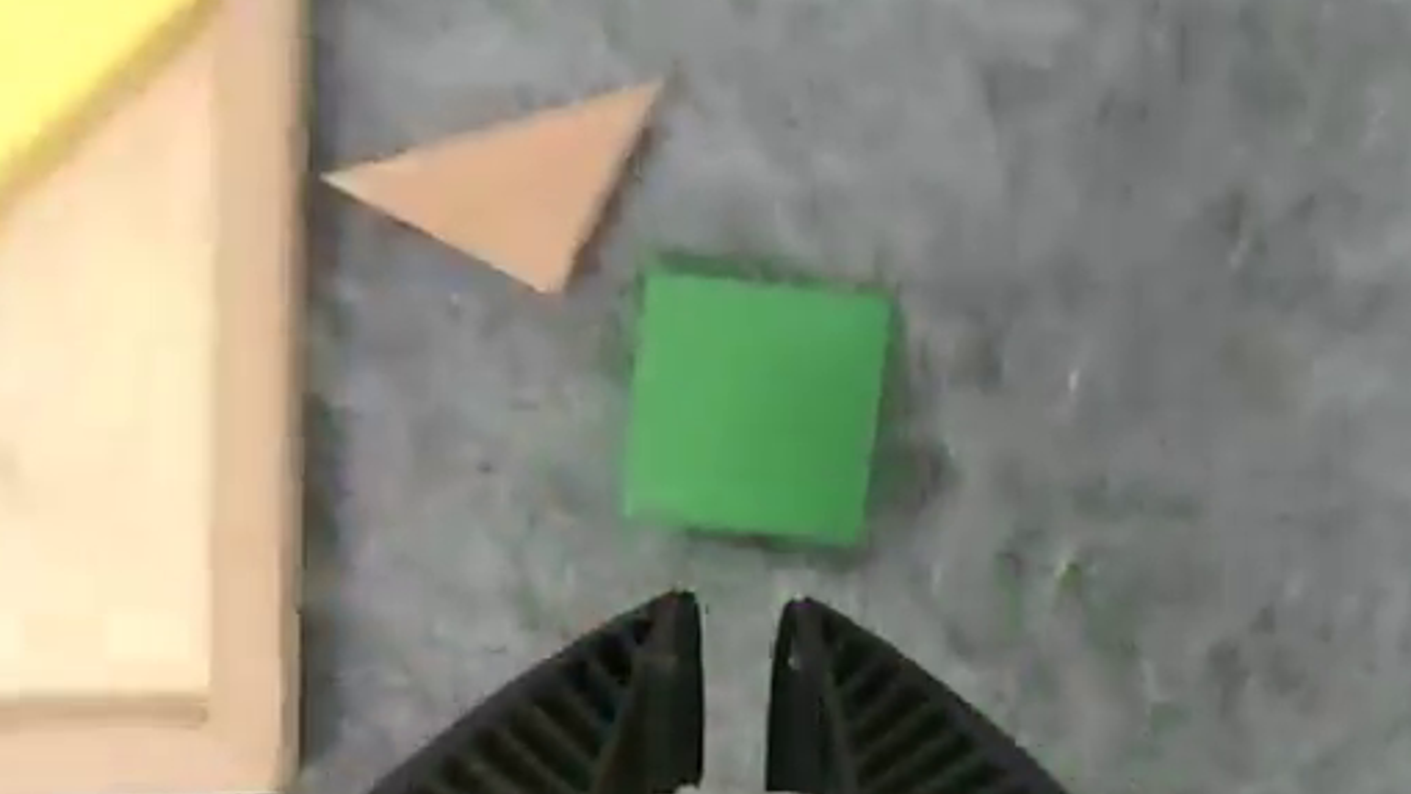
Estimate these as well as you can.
Query: depth of the green square
Give it in centimetres.
Result: 18.0
Query: Determine the physical width of the green square. Give it in centimetres.
Result: 3.6
Query: Give the depth of the tan triangle relative to the camera. Give it in centimetres.
Result: 18.0
Query: What is the direct line distance between the tan triangle at (510, 181) and the green square at (759, 402)? Give it in centimetres.
Result: 4.8
